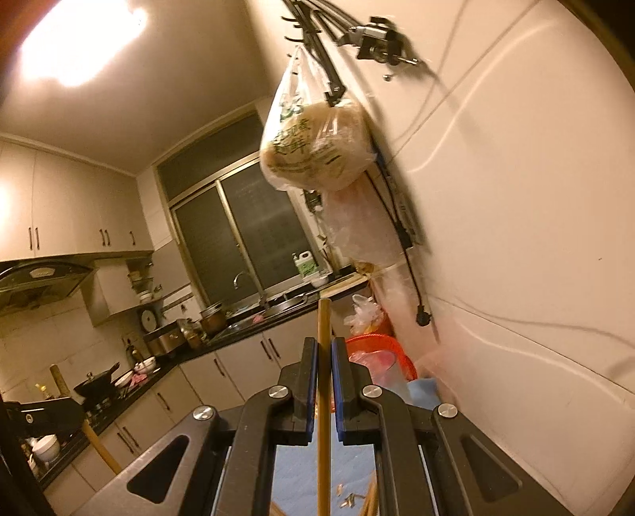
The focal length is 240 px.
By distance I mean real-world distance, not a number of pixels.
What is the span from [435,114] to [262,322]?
138.8 cm

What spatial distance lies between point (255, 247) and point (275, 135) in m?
1.654

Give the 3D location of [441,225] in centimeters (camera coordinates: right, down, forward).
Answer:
(18.9, -8.6, 34.3)

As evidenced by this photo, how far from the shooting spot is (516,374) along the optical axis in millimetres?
245

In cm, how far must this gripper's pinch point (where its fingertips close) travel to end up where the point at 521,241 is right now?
22.3

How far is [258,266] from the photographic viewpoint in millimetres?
2008

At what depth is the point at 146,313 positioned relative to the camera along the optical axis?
1.745m

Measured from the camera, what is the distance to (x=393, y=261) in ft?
1.777

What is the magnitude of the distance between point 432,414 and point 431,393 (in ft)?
1.514

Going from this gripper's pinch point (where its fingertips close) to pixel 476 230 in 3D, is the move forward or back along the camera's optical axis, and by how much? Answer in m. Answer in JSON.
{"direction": "forward", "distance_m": 0.129}

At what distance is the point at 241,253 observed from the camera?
198.2 centimetres

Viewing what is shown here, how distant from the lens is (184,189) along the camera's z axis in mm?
1911

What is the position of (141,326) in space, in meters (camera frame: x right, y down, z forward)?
(-1.562, 0.401, 1.689)

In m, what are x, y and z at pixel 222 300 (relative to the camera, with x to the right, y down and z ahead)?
(-0.862, 0.178, 2.030)

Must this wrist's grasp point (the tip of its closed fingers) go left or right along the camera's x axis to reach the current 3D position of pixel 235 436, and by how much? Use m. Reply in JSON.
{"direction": "left", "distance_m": 0.025}

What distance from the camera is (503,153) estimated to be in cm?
15.5

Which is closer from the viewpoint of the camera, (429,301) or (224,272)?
(429,301)

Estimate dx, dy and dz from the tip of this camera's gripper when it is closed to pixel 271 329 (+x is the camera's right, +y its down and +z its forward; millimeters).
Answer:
(-291, 254, 1276)

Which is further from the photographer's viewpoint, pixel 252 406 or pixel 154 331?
pixel 154 331

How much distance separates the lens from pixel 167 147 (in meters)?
1.736

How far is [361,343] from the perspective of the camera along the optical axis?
2.774ft

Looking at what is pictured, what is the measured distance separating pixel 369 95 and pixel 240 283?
1.885m

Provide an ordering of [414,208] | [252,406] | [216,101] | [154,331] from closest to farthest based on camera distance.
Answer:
1. [252,406]
2. [414,208]
3. [154,331]
4. [216,101]

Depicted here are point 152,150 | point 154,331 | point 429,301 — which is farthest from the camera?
point 152,150

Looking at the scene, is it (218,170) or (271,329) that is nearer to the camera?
(271,329)

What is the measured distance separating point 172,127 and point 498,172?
2.316m

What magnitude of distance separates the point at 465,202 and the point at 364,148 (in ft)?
0.723
